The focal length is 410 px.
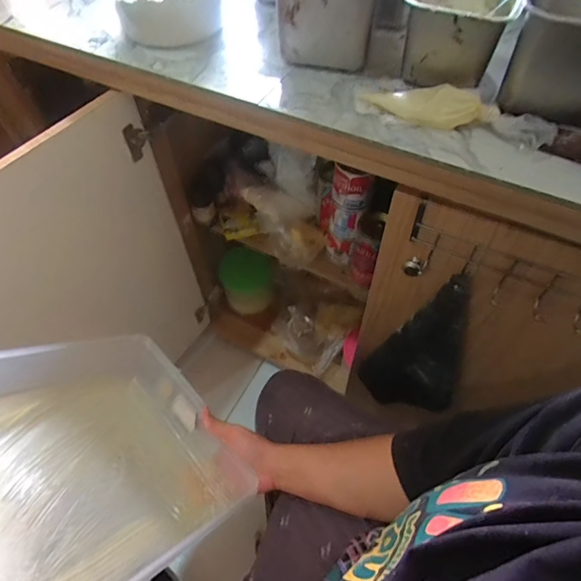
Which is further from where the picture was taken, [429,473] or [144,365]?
[144,365]

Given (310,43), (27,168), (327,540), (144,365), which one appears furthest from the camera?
(27,168)

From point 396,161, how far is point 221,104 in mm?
237

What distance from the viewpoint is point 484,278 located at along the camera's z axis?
50.2 cm

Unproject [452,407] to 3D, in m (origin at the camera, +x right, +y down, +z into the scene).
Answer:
(0.281, 0.204, 0.706)

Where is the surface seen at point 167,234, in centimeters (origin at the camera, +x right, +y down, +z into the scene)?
(-26.3, -11.9, 86.8)

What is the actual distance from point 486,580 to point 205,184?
81.4 centimetres

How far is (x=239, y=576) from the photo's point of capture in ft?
2.997

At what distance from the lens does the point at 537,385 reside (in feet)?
1.843

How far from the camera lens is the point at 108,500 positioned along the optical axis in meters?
0.455

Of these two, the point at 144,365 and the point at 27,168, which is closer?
the point at 144,365

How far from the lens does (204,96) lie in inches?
20.58

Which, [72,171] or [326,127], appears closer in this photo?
[326,127]

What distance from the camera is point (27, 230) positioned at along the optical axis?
75.3 cm

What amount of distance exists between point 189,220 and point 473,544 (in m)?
0.798

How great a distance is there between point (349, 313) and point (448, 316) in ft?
1.688

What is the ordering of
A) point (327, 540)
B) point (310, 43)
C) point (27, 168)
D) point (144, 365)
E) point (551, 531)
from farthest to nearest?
point (27, 168)
point (144, 365)
point (310, 43)
point (327, 540)
point (551, 531)

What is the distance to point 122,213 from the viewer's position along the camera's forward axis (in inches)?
31.22

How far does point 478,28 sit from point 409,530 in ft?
1.532

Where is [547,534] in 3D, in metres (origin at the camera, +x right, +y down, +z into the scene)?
(0.128, 0.122, 0.203)

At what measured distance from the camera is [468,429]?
1.236 feet

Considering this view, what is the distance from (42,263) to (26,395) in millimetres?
392

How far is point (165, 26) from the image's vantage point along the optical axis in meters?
0.541
